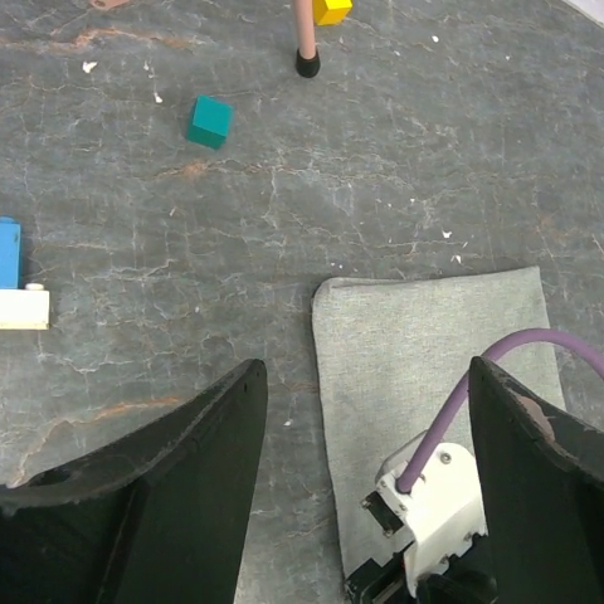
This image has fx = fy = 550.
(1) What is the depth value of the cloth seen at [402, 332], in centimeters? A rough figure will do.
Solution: 47 centimeters.
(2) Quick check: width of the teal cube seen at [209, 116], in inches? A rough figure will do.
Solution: 1 inch.
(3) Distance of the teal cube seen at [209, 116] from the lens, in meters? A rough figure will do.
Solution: 0.39 meters.
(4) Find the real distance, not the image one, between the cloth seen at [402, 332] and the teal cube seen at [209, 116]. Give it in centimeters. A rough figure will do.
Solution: 23 centimeters.
